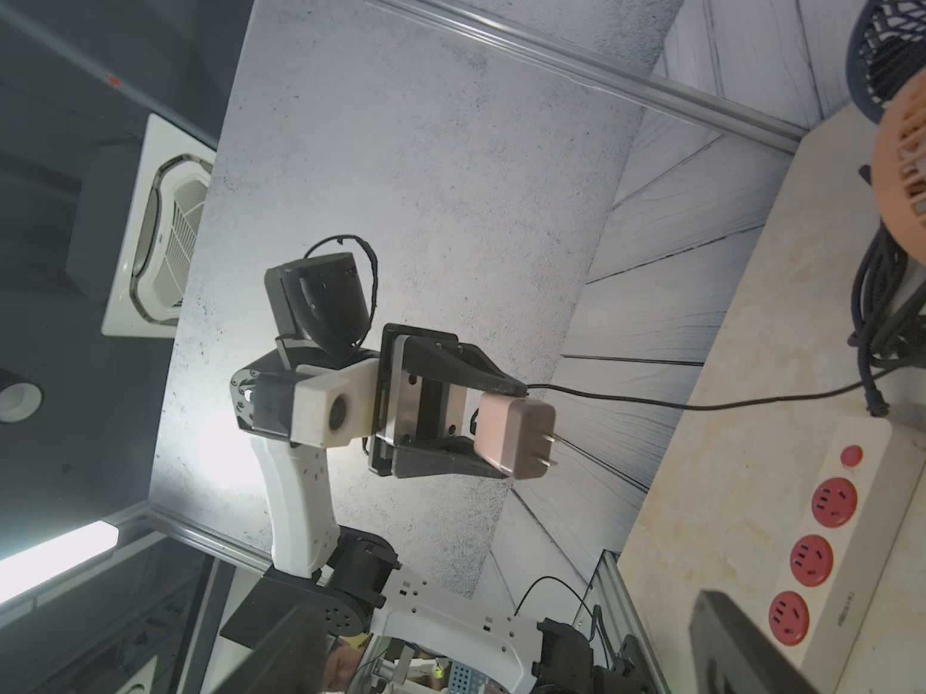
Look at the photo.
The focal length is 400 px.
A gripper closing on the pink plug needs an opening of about 5cm.
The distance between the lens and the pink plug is 21cm.
